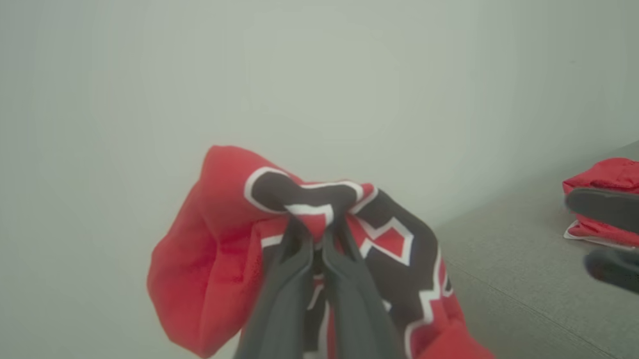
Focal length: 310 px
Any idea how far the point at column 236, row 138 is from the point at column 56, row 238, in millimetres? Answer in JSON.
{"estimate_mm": 315}
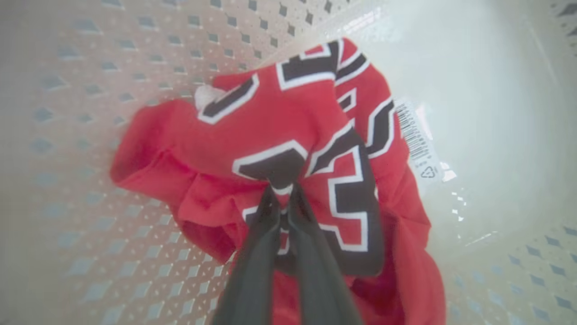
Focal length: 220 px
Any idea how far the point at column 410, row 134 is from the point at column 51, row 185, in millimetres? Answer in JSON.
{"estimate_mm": 229}
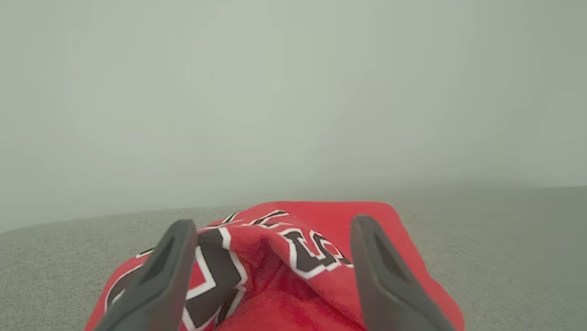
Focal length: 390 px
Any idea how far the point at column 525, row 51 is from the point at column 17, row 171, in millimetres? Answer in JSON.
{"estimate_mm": 700}
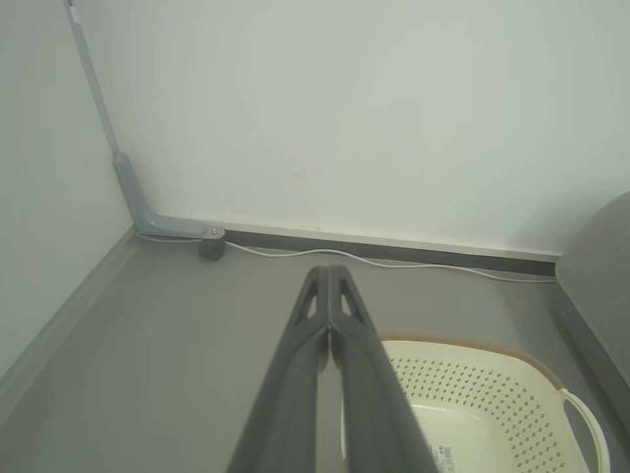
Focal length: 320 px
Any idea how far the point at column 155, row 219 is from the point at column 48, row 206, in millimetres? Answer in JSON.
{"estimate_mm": 246}
